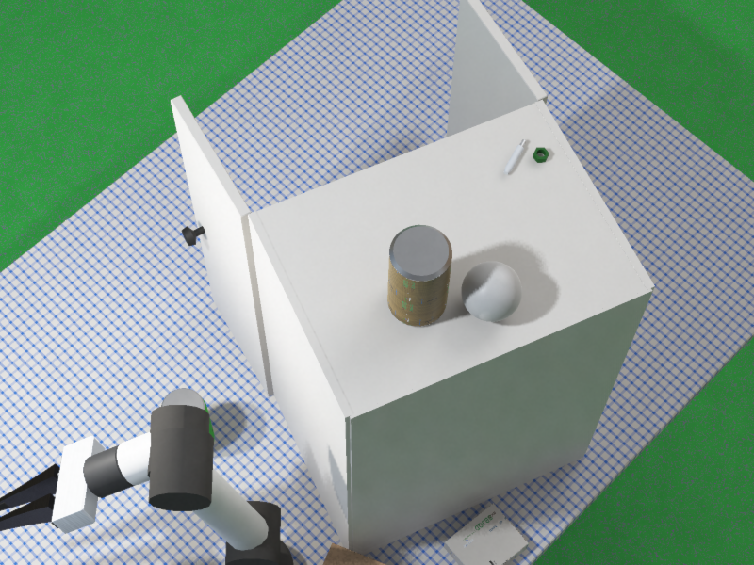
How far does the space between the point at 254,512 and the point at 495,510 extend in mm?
406

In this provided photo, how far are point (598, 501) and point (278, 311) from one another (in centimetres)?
130.5

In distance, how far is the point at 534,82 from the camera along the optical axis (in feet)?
5.724

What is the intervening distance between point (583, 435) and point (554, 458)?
2.46 inches

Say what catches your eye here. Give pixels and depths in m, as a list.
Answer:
- box (486,540): 2.041 m
- can (418,275): 1.492 m

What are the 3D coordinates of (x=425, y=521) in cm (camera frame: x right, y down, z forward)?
(6.9, 33.8, 204.7)

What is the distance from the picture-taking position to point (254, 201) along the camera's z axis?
90.96 inches

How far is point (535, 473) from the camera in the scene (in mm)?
2086

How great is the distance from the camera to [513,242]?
5.407 feet

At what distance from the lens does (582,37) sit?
3338 millimetres

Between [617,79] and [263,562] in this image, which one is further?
[617,79]

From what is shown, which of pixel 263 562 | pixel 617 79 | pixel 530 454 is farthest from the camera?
pixel 617 79

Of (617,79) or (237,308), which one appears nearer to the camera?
(237,308)

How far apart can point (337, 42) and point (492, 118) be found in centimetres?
61.7

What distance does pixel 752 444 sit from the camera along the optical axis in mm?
2903

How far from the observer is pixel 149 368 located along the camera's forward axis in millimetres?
2181

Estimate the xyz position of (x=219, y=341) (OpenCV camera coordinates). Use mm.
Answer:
(-240, 90, 2202)

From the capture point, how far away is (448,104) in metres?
2.395
